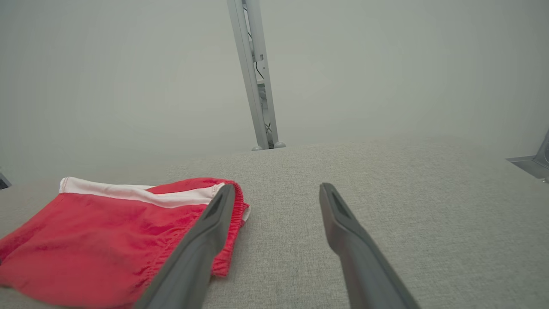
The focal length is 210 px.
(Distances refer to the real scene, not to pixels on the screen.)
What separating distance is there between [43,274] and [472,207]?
43.0cm

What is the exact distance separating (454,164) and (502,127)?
62.0cm

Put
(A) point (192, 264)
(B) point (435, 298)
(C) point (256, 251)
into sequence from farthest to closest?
(C) point (256, 251), (B) point (435, 298), (A) point (192, 264)

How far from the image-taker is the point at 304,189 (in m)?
0.262

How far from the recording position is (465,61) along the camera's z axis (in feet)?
1.803

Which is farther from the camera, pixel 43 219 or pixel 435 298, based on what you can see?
pixel 43 219

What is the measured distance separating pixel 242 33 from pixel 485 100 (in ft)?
2.389

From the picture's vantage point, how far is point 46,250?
8.64 inches

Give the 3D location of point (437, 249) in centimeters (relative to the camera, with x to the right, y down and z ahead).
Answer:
(13.8, 6.6, 17.4)

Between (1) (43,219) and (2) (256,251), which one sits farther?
(1) (43,219)

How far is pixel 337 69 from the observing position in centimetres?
58.1

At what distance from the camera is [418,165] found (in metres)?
0.282

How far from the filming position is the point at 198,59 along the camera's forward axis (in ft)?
1.861

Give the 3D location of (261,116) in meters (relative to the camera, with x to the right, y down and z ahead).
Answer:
(-0.039, -0.171, 0.660)

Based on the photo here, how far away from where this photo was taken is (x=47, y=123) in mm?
640

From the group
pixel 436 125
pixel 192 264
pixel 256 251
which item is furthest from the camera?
pixel 436 125

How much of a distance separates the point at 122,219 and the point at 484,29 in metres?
0.873

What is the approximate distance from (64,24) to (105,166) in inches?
16.64

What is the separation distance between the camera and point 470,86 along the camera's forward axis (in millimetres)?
582

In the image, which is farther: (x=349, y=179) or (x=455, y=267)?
(x=349, y=179)

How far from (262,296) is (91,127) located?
78.8 cm

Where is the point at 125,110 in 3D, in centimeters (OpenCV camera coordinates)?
(-44.9, -18.3, 63.2)

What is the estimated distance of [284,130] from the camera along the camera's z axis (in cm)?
68.4
